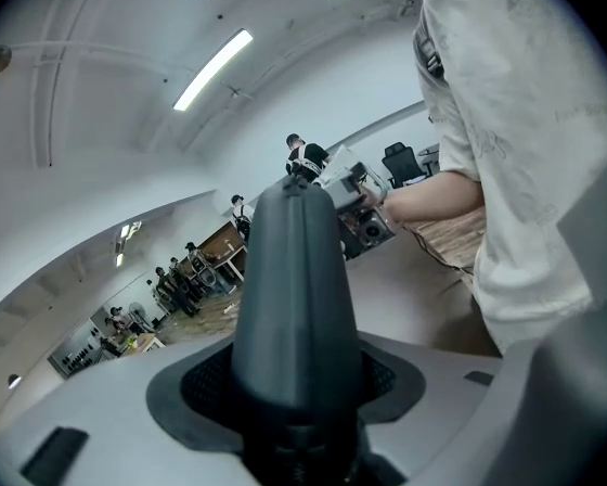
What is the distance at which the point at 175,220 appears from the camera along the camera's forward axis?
13.202 feet

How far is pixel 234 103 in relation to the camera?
242.9cm

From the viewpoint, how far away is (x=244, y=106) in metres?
2.467

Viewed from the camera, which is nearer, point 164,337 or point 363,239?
point 363,239

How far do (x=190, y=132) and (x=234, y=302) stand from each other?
349.3 centimetres

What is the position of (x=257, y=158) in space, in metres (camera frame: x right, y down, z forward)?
(-0.865, -1.645, 2.907)

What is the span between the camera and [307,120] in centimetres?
250.2

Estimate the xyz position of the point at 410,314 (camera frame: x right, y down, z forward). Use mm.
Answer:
(270, 173, 354)

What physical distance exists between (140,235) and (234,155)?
4.837m

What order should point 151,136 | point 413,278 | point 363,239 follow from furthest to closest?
point 151,136
point 413,278
point 363,239

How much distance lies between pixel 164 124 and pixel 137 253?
18.657 feet

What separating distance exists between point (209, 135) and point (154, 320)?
247.50 inches

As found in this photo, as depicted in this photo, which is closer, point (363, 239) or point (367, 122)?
point (363, 239)

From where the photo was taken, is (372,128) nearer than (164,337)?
Yes

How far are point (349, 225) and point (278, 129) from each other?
3.190 metres

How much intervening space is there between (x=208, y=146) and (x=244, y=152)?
0.894 metres

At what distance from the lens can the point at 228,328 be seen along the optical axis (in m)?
2.227

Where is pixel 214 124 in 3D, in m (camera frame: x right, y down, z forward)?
(-1.631, -2.287, 2.450)

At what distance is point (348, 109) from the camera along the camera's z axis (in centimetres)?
232.8

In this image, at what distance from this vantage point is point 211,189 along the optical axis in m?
3.037

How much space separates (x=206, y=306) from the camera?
145.00 inches

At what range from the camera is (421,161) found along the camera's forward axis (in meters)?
2.444

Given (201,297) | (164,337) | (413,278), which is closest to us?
(413,278)
